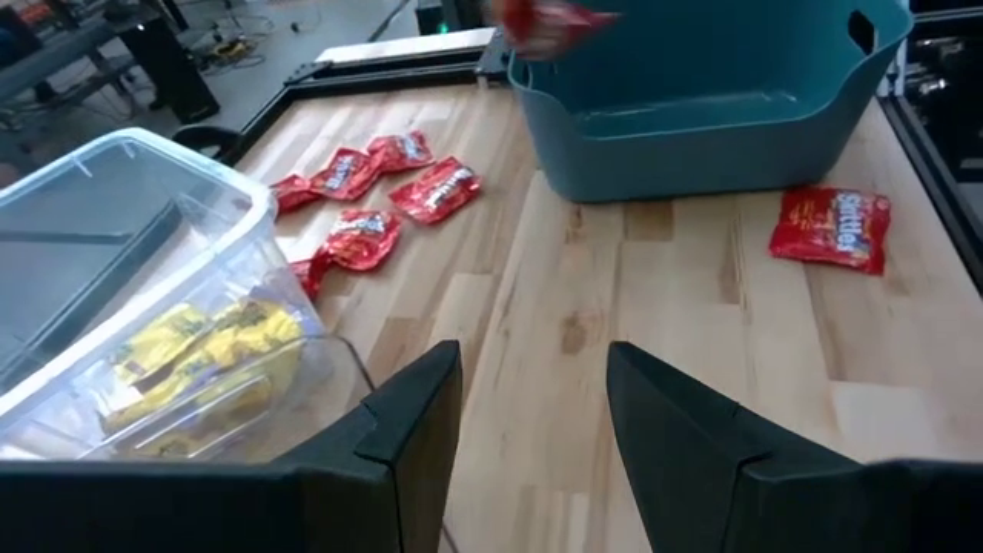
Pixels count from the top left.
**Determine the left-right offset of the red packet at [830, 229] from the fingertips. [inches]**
9.3 in right to line up with the red packet at [830, 229].

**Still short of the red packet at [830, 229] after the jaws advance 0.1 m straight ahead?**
yes

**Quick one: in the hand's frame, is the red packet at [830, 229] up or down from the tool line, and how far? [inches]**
The up/down offset of the red packet at [830, 229] from the tool axis, in gripper coordinates, is 1.3 in down.

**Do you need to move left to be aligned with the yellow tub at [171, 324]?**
yes

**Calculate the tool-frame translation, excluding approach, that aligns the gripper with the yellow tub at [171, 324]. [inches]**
In the gripper's own frame, pointing the fingers straight at the yellow tub at [171, 324] calls for a shift of 7.3 in left and 2.3 in down.

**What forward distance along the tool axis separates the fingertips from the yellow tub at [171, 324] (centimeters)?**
I'd say 14.5 cm.

